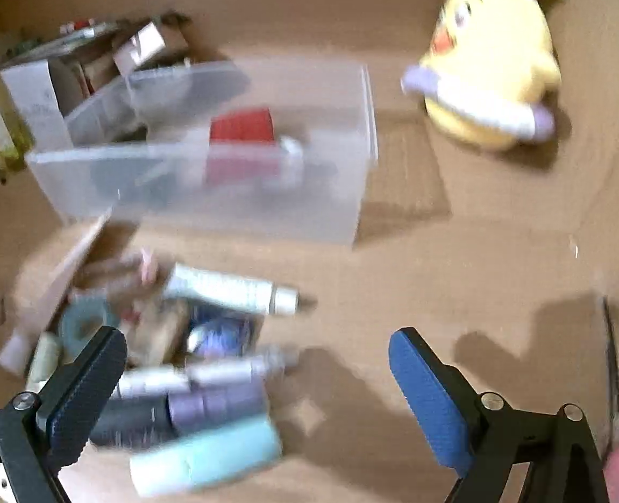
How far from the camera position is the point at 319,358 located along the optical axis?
0.170 meters

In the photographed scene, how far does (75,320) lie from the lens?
0.162 m

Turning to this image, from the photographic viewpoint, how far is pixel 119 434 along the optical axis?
0.114 m

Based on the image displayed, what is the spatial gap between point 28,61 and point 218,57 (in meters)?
0.251

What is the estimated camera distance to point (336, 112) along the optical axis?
299 millimetres

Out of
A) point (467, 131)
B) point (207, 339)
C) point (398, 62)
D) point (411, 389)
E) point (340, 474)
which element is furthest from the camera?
point (398, 62)

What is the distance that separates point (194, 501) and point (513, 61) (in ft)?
1.188

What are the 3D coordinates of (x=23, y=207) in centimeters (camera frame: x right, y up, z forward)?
(-30.6, 4.7, 25.9)

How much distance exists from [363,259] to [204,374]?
0.399ft

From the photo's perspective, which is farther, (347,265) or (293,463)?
(347,265)

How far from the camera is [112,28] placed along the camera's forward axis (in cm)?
27.8

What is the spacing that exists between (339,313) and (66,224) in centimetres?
24.6

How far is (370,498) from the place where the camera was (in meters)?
0.121

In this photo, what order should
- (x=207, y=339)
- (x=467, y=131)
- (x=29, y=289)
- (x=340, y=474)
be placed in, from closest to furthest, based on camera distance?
(x=340, y=474) < (x=207, y=339) < (x=29, y=289) < (x=467, y=131)

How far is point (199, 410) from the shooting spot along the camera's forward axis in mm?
130

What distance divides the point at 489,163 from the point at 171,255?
0.986 feet

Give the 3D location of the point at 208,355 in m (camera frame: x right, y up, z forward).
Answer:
(-0.051, -0.055, 0.163)

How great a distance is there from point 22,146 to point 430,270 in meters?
0.484

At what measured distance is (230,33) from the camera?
346mm

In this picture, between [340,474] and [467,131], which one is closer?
[340,474]

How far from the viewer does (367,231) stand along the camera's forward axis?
0.231 meters

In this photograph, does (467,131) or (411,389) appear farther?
(467,131)

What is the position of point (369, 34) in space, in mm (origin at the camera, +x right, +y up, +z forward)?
(84, 260, 337)
